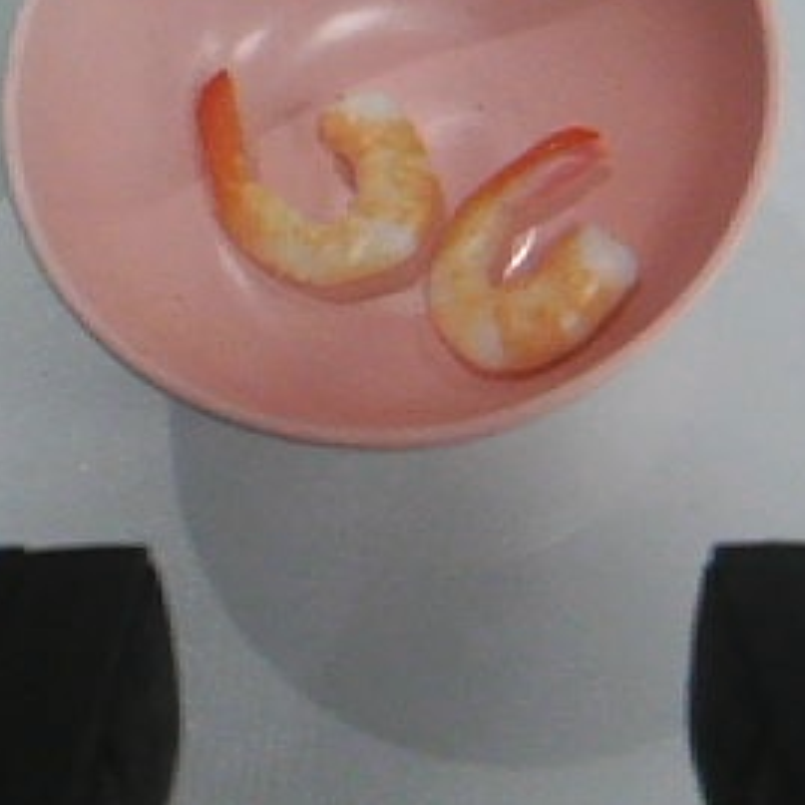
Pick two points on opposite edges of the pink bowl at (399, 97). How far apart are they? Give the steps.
Actual size ≈ 13.5 cm
Opposite edges: (4, 97), (773, 97)
Apparent size = 773 - 4 = 769 px
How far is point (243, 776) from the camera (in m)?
0.271
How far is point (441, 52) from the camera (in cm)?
31.4
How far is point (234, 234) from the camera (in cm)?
30.0
